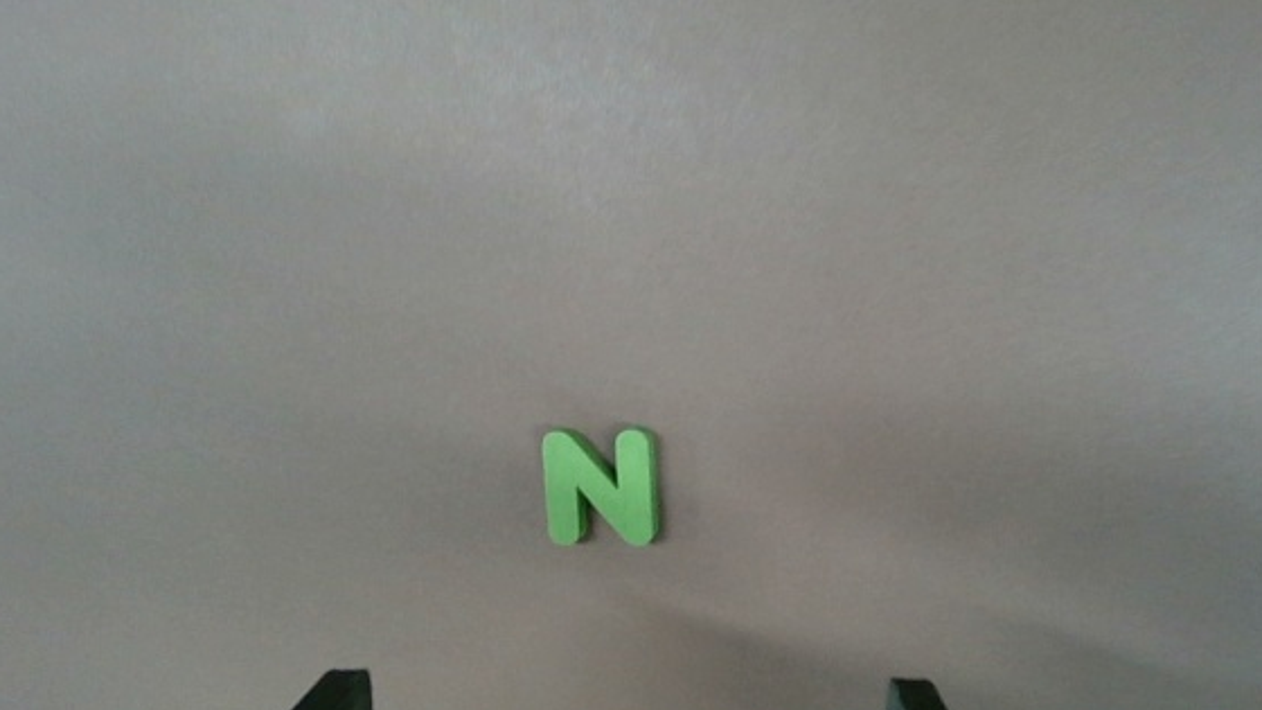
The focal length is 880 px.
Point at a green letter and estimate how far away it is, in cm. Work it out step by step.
Position in the image: (580, 481)
Endpoints: (547, 489), (657, 486)
Apparent span = √((657 - 547)² + (489 - 486)²) = 110 px
True span ≈ 3.1 cm
Distance from the camera = focal length · true span / apparent span = 880 · 3.1 / 110 = 24.8 cm
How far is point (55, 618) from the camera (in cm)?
28.3
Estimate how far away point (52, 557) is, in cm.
28.0
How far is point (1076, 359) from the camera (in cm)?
21.8
